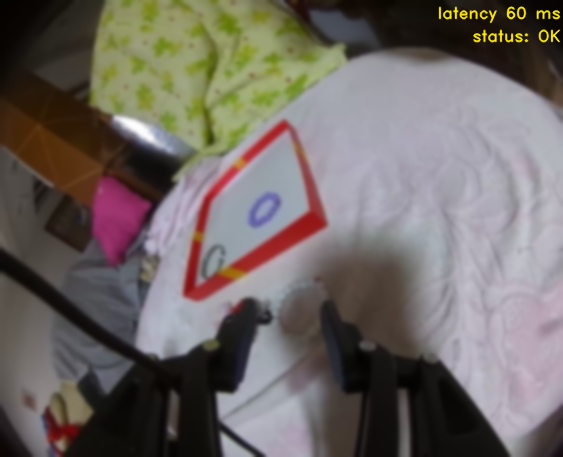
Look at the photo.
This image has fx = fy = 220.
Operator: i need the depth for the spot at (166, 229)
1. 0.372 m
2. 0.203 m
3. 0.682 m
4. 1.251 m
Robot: 3
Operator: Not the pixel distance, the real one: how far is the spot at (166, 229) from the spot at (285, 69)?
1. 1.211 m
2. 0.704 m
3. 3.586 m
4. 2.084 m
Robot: 2
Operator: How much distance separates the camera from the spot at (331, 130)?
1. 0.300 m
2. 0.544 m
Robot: 1
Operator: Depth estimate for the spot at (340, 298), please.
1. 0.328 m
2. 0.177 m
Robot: 2
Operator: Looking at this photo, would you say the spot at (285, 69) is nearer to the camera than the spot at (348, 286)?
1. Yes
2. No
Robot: 2
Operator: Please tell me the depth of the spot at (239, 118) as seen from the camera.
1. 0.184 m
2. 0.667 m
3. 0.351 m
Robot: 2
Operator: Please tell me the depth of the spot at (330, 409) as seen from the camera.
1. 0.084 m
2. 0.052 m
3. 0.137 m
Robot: 3
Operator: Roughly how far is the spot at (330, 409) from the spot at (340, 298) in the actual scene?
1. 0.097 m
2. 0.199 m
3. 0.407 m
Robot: 1
